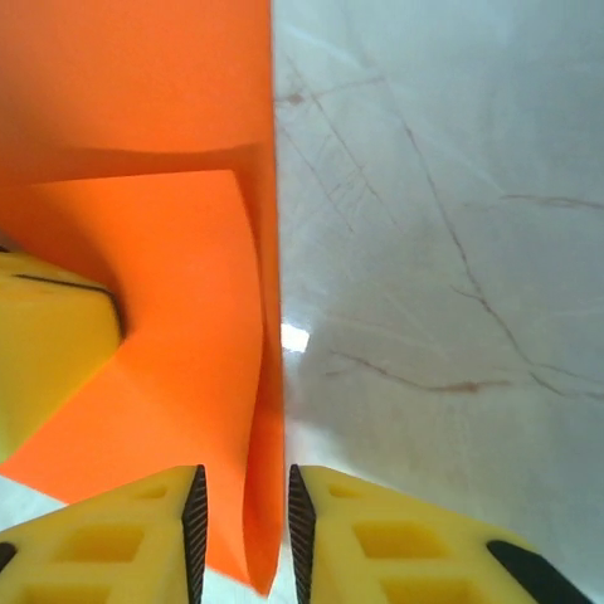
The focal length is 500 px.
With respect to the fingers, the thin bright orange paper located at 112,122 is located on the left.
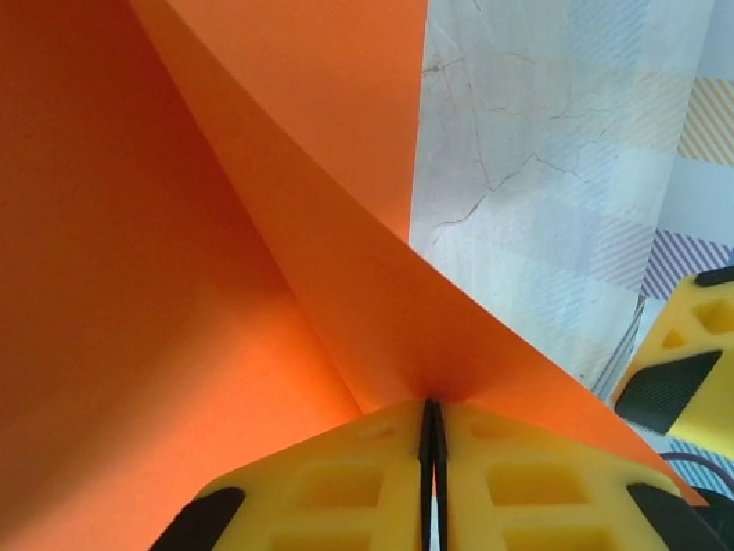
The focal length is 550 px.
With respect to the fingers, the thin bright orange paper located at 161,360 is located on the left.
